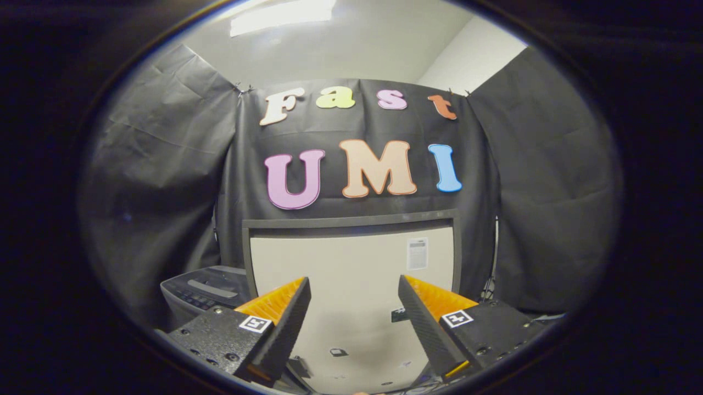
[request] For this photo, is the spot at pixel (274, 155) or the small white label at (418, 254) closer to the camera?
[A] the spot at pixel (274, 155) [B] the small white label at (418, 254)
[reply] B
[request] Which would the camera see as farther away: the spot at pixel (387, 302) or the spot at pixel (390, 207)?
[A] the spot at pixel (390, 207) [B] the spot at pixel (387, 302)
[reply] A
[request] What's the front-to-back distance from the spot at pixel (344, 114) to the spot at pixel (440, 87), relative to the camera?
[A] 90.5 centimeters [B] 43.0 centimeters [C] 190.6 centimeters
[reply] B
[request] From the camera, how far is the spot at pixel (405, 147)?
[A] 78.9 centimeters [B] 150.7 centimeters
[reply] A
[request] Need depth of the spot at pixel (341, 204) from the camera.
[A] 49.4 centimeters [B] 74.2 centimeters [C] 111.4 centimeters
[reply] B
